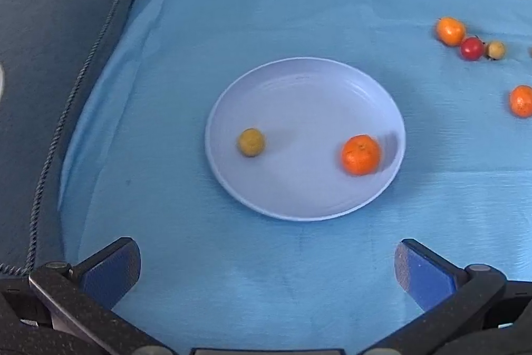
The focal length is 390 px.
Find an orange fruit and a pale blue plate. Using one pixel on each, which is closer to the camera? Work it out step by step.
Orange fruit: at (361, 153), depth ≈ 35.9 cm
Pale blue plate: at (306, 105), depth ≈ 41.9 cm
Comparison: 35.9 < 41.9
Closer to the camera: orange fruit
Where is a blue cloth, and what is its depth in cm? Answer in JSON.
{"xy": [490, 186], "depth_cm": 35.5}
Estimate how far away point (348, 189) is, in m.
0.36
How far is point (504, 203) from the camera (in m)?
0.34
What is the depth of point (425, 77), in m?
0.44
